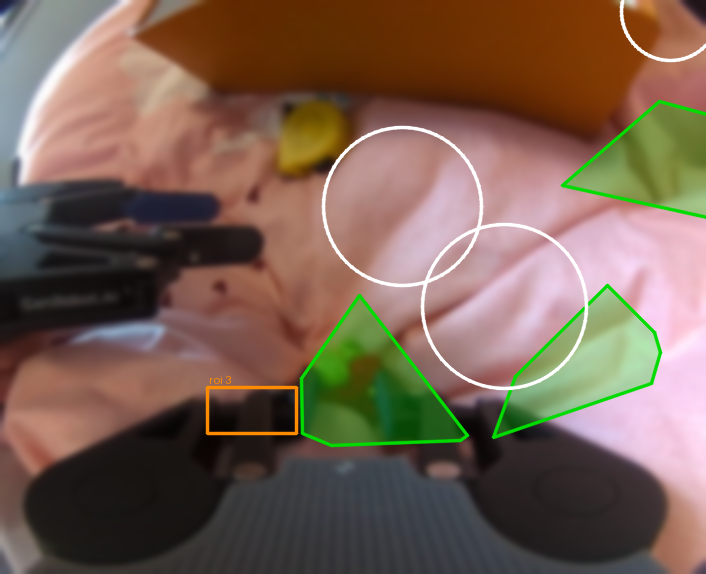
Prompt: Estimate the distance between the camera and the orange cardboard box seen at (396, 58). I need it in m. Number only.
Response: 0.144

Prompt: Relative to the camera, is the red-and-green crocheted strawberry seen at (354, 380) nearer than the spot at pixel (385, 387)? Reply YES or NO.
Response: NO.

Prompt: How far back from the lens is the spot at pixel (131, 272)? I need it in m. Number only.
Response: 0.079

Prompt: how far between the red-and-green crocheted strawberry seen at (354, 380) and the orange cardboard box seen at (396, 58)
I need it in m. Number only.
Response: 0.168

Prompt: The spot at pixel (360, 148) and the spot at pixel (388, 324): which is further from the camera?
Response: spot at pixel (360, 148)

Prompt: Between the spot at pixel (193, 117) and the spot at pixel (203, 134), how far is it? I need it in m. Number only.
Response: 0.020

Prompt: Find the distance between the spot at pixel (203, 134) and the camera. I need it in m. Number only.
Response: 0.214

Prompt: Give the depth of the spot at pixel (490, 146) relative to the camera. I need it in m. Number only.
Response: 0.148

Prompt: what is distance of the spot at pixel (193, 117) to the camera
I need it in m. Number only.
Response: 0.211

